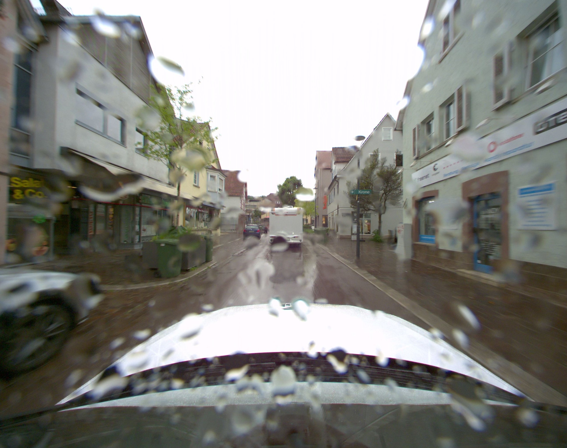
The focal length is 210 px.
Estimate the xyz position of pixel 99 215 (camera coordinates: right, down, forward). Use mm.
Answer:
(-8795, -325, 9928)

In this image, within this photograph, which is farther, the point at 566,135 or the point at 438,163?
the point at 438,163

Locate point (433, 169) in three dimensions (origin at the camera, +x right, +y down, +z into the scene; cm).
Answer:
(523, -190, 763)

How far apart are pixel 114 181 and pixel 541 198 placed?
13.3 meters

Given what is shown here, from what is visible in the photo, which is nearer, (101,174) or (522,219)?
(522,219)

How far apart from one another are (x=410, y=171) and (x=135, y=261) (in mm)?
11701

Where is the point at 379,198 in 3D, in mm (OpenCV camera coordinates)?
(7690, -1990, 17796)

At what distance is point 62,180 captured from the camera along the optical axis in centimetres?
857

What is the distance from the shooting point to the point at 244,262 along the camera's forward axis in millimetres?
8458

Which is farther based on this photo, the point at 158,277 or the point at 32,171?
the point at 32,171

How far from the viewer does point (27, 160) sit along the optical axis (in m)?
6.53

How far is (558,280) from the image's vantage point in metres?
3.83

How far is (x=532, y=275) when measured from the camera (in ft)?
14.0

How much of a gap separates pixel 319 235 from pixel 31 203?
15.5 metres

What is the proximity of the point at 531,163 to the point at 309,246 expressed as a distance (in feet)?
35.5

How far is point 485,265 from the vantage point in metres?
5.57

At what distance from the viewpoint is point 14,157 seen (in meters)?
6.20

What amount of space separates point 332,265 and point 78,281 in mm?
6544

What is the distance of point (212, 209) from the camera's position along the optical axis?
67.8ft

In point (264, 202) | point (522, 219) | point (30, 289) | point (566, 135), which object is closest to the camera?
point (30, 289)

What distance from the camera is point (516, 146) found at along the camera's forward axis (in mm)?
4589

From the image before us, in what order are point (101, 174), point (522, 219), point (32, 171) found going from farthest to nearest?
point (101, 174) → point (32, 171) → point (522, 219)

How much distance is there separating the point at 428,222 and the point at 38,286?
1150cm
